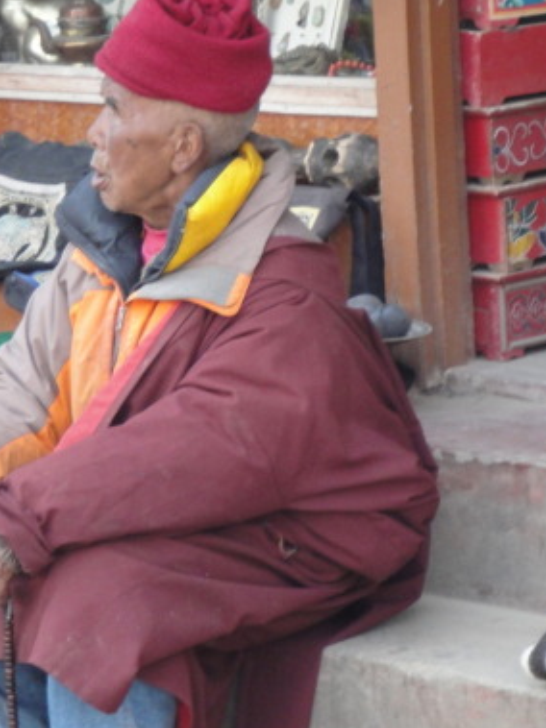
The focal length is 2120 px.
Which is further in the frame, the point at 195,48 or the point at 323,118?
the point at 323,118

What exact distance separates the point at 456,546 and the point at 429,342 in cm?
67

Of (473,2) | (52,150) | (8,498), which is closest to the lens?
(8,498)

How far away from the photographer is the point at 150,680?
3.43 metres

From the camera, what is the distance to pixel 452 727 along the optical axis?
359 cm

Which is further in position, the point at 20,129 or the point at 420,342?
the point at 20,129

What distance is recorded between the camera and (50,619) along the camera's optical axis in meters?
3.42

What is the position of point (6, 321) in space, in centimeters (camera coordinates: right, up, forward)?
(-70, 11, 552)

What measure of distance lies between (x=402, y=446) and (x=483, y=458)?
0.52 m

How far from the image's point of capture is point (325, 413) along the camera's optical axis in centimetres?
353

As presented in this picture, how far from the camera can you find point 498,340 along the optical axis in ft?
15.8

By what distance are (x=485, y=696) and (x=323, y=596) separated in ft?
1.09

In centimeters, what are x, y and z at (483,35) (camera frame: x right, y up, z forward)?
(47, 73, 468)

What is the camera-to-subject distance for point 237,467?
346 cm

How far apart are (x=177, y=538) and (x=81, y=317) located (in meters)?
0.53

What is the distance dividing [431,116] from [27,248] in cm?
126

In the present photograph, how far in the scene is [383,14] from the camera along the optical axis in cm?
465

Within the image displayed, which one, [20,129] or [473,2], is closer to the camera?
[473,2]

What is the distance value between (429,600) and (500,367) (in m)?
0.83

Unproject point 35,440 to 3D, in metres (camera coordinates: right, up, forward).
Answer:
(-0.43, -0.14, 3.83)

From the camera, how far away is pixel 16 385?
3903 millimetres

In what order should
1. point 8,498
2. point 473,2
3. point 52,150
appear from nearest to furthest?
1. point 8,498
2. point 473,2
3. point 52,150

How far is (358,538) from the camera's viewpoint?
3.65 m
